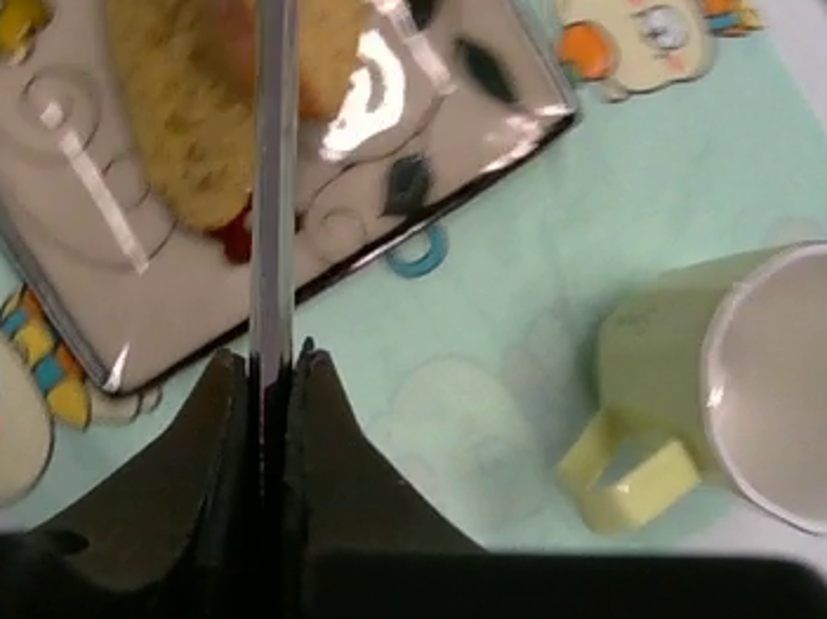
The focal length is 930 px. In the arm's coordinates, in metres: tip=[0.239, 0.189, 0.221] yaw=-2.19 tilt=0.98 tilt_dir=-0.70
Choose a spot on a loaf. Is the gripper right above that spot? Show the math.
Loaf: pixel (166, 69)
Spot straight below the gripper: (244, 359)
Offset right in the picture ≈ -0.030 m
Offset up in the picture ≈ 0.103 m
Picture right, in the arm's axes = (cos(yaw), sin(yaw)) = (cos(-2.19), sin(-2.19)) = (-0.580, -0.814)
Picture up, in the arm's axes = (-sin(yaw), cos(yaw)) = (0.814, -0.580)
Move = offset right × picture right + offset up × picture up = -0.030 × (-0.580, -0.814) + 0.103 × (0.814, -0.580) = (0.101, -0.035) m
Target = tip + move = (0.239, 0.189) + (0.101, -0.035) = (0.340, 0.154) m
Length of the move = √(0.101² + (-0.035)²) = 0.107 m
Lined up (within 0.02 m)? 0.107 ≥ 0.02, so no
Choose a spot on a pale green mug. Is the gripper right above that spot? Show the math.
Pale green mug: pixel (802, 382)
Spot straight below the gripper: (244, 359)
Offset right in the picture ≈ 0.163 m
Offset up in the picture ≈ -0.006 m
Picture right, in the arm's axes = (cos(yaw), sin(yaw)) = (cos(-2.19), sin(-2.19)) = (-0.580, -0.814)
Picture up, in the arm's axes = (-sin(yaw), cos(yaw)) = (0.814, -0.580)
Move = offset right × picture right + offset up × picture up = 0.163 × (-0.580, -0.814) + (-0.006) × (0.814, -0.580) = (-0.099, -0.129) m
Target = tip + move = (0.239, 0.189) + (-0.099, -0.129) = (0.140, 0.060) m
Length of the move = √((-0.099)² + (-0.129)²) = 0.163 m
Lined up (within 0.02 m)? 0.163 ≥ 0.02, so no
